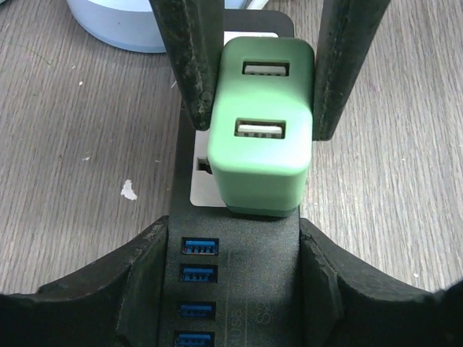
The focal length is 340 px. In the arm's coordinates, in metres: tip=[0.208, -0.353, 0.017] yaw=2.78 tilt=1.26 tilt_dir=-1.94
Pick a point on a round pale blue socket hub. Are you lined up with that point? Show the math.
Round pale blue socket hub: pixel (113, 15)
Where the gripper would land if lowered vertically: (231, 225)
Error right in the image ~ -0.057 m
Error up in the image ~ 0.096 m
Image right, in the arm's axes = (cos(yaw), sin(yaw)) = (cos(2.78), sin(2.78)) = (-0.935, 0.354)
Image up, in the arm's axes = (-sin(yaw), cos(yaw)) = (-0.354, -0.935)
Move = error right * image right + error up * image up = -0.057 * (-0.935, 0.354) + 0.096 * (-0.354, -0.935) = (0.019, -0.110) m
New position = tip + move = (0.208, -0.353) + (0.019, -0.110) = (0.227, -0.463) m
Distance to move = sqrt(0.019**2 + (-0.110)**2) = 0.112 m
Lined up (within 0.02 m)? 0.112 >= 0.02, so no
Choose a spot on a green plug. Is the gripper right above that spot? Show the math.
Green plug: pixel (259, 145)
Where the gripper would land if lowered vertically: (231, 225)
Error right in the image ~ 0.008 m
Error up in the image ~ 0.000 m
Image right, in the arm's axes = (cos(yaw), sin(yaw)) = (cos(2.78), sin(2.78)) = (-0.935, 0.354)
Image up, in the arm's axes = (-sin(yaw), cos(yaw)) = (-0.354, -0.935)
Move = error right * image right + error up * image up = 0.008 * (-0.935, 0.354) + 0.000 * (-0.354, -0.935) = (-0.007, 0.003) m
New position = tip + move = (0.208, -0.353) + (-0.007, 0.003) = (0.201, -0.350) m
Distance to move = sqrt((-0.007)**2 + 0.003**2) = 0.008 m
Lined up (within 0.02 m)? 0.008 < 0.02, so yes
